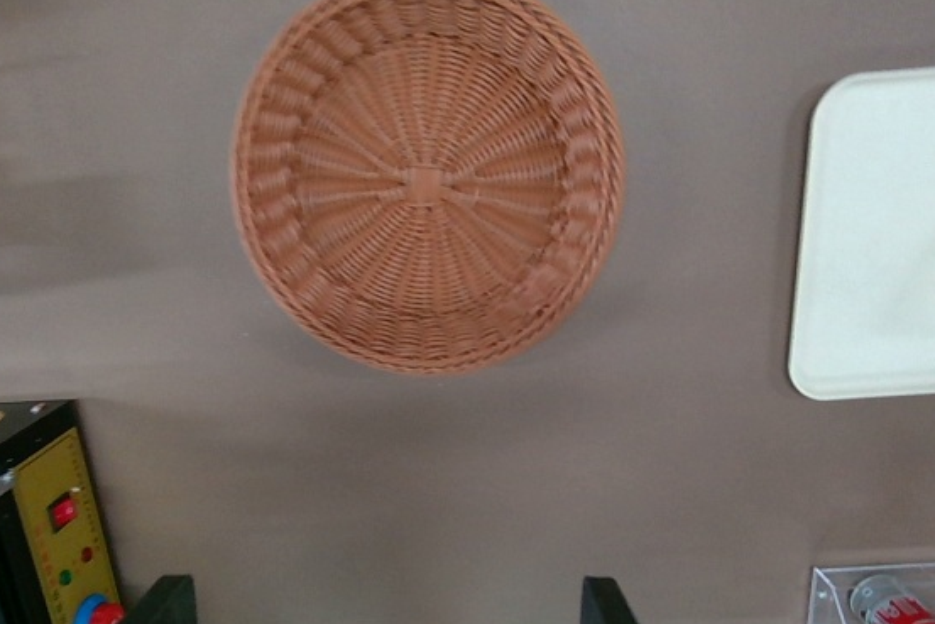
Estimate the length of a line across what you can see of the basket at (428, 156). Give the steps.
Physical size ≈ 28.8 cm
Edge pixels: (234, 170), (623, 170)
Apparent size = 623 - 234 = 389 px
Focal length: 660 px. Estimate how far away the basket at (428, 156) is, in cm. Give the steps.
Distance from the camera = focal length * physical size / apparent size = 660 * 28.8 / 389 = 48.9 cm
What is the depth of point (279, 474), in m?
0.628
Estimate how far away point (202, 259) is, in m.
0.565
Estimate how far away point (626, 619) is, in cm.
12.6
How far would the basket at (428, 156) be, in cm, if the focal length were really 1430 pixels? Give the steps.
Distance from the camera = focal length * physical size / apparent size = 1430 * 28.8 / 389 = 105.9 cm
